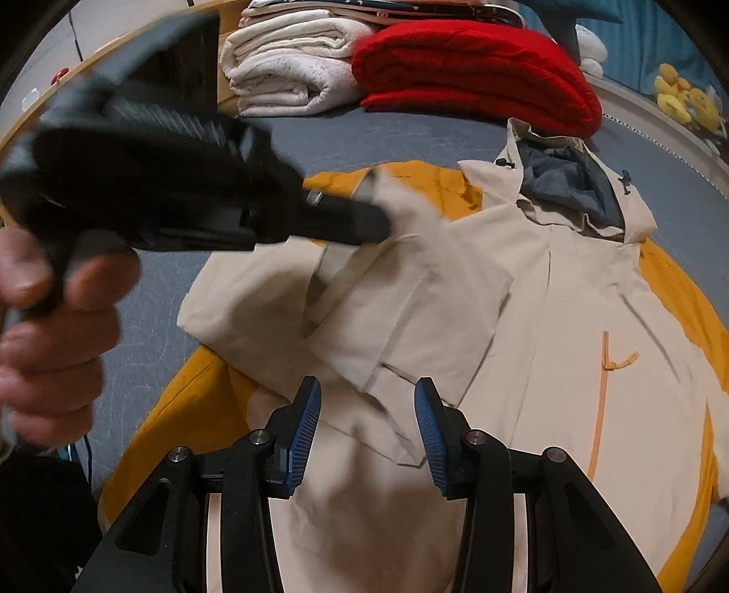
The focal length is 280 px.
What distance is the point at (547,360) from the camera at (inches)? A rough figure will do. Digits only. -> 7
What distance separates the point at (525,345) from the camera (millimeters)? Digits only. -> 191
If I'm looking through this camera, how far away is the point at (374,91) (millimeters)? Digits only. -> 546
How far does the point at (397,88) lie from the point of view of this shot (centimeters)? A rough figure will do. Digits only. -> 51
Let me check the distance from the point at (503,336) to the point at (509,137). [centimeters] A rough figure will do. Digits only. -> 35
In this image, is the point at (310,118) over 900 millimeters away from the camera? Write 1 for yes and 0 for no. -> 0
